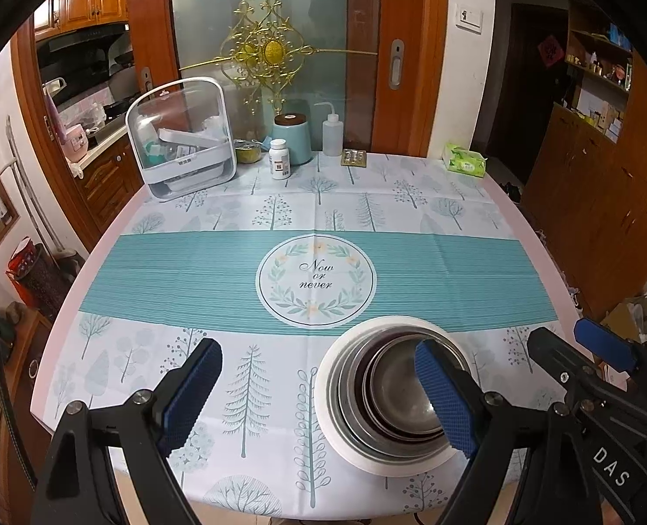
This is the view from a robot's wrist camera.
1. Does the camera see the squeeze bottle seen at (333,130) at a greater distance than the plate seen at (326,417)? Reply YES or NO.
YES
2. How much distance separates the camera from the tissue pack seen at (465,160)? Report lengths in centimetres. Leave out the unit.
71.2
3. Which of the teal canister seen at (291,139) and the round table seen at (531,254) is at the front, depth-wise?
round table
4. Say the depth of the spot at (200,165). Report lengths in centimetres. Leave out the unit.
57.4
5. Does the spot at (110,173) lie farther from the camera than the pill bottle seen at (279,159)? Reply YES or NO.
YES
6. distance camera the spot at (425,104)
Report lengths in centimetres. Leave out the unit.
66.2
